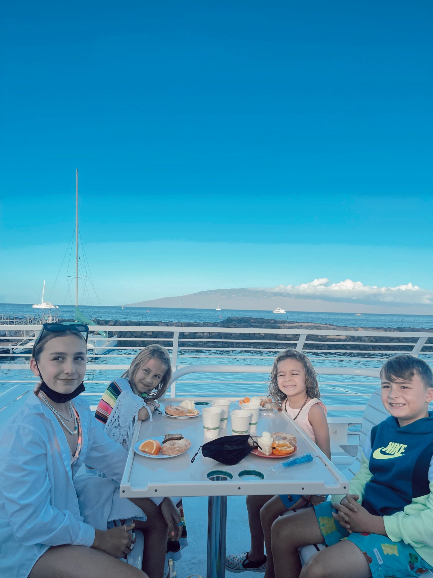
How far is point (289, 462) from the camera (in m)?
1.30
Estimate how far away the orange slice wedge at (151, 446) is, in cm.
139.8
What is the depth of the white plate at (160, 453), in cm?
137.7
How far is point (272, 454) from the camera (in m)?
1.38
